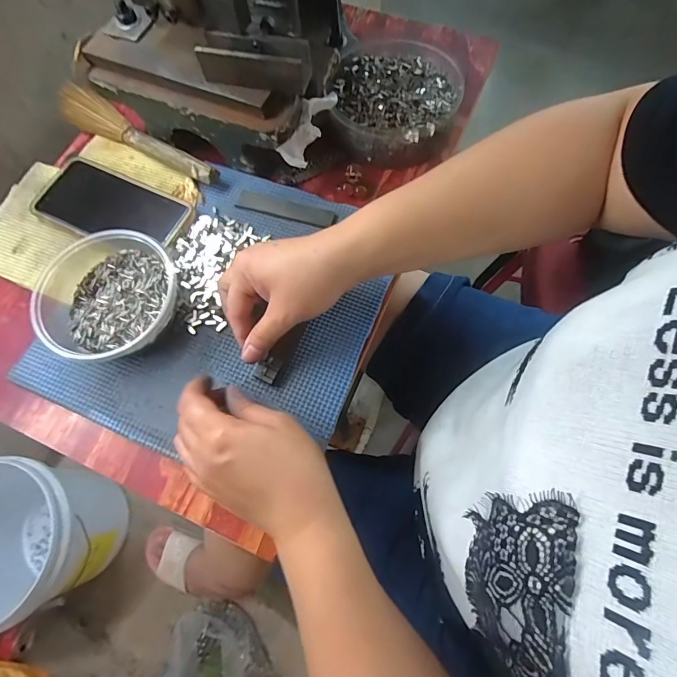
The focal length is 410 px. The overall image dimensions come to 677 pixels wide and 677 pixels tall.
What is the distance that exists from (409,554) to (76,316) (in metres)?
0.38

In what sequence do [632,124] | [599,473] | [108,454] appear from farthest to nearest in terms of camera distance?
[108,454]
[632,124]
[599,473]

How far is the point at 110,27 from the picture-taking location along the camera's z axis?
1.285 feet

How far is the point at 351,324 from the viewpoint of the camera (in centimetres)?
35.7

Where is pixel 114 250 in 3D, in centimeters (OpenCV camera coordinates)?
(-20.0, -7.9, 36.6)

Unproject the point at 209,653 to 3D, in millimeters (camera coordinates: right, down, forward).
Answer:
(-256, 623, 808)

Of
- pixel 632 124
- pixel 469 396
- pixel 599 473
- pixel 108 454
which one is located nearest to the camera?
pixel 599 473

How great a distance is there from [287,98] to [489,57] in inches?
11.06

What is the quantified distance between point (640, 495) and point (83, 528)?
0.86 metres

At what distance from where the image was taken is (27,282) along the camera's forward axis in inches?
15.44

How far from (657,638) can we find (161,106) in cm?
48.8

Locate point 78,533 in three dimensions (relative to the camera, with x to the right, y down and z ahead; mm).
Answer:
(-469, 353, 737)

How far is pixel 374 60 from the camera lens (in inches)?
16.91

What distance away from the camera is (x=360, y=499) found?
1.410ft

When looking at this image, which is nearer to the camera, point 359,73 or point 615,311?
point 615,311

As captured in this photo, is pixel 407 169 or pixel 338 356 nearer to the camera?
pixel 338 356

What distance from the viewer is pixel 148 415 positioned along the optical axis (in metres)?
0.34

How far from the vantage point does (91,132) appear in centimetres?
45.9

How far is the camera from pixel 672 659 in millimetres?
138

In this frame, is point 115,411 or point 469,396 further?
point 469,396

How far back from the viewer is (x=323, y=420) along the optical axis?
328mm

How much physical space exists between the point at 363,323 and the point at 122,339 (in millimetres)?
203

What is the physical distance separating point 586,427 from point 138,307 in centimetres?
33.4
